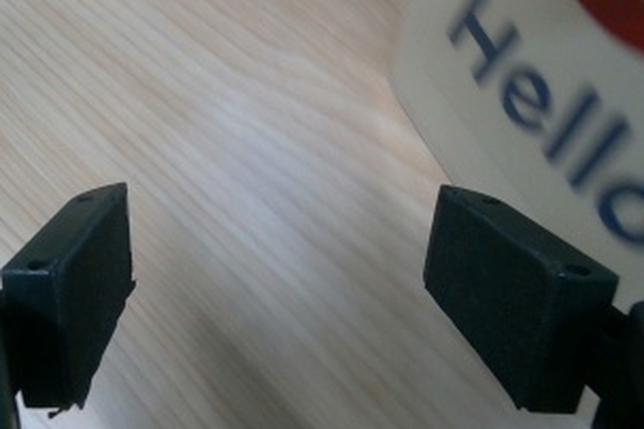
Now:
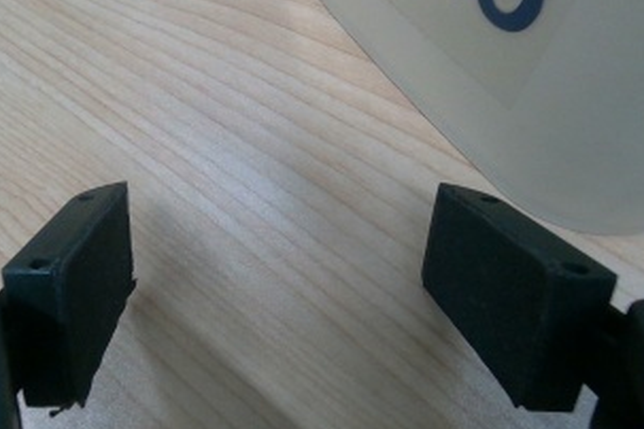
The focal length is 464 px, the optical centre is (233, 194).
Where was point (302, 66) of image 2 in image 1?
[390, 188]
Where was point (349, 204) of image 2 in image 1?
[433, 345]
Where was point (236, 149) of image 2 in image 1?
[326, 271]
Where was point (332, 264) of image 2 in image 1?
[416, 407]
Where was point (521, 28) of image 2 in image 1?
[638, 243]
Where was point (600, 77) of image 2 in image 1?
out of view
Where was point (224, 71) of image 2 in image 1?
[314, 182]
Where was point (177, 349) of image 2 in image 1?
out of view
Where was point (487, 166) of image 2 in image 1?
hidden
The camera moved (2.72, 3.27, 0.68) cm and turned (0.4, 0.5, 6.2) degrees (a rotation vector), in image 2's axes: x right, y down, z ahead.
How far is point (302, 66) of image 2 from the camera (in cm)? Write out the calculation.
Same point in image 1: (390, 188)
Lens distortion: small
Without the rotation = (390, 188) rotated by (-0.4, -0.5, -6.2) degrees = (384, 175)
Disparity in y = 175 - 66 = 109 px
Pixels from centre = 175 - 194 = -19 px
Depth = (focal length * move down - pixels from centre * move ahead) / disparity = (464 * 3.27 - (-19) * 0.68) / 109 = (1517.28 - (-12.92)) / 109 = 1530.2 / 109 = 14.0 cm
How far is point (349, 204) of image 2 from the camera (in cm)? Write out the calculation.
Same point in image 1: (433, 345)
Lens distortion: small
Without the rotation = (433, 345) rotated by (-0.4, -0.5, -6.2) degrees = (444, 326)
Disparity in y = 326 - 204 = 122 px
Pixels from centre = 326 - 194 = 132 px
Depth = (focal length * move down - pixels from centre * move ahead) / disparity = (464 * 3.27 - 132 * 0.68) / 122 = (1517.28 - 89.76) / 122 = 1427.52 / 122 = 11.7 cm
